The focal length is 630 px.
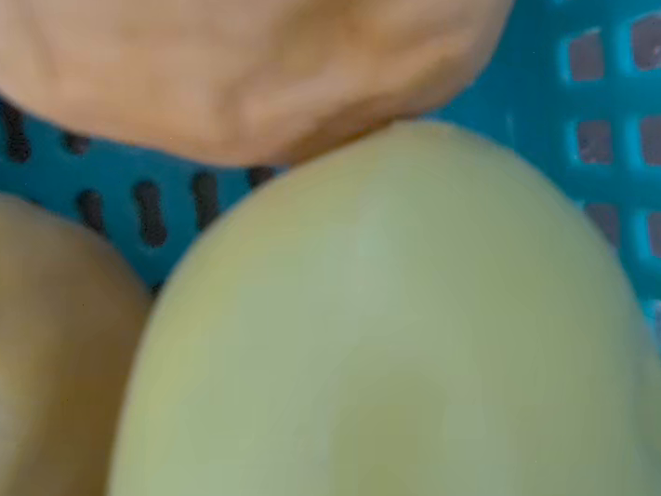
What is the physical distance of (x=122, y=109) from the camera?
69 mm

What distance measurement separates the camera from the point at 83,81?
67mm

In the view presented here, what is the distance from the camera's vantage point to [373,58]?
67mm

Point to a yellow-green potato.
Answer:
(403, 434)

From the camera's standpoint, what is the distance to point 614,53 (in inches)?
3.34

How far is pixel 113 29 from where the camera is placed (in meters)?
0.063

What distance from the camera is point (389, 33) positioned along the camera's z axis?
0.066m

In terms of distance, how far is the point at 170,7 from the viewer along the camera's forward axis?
0.061m
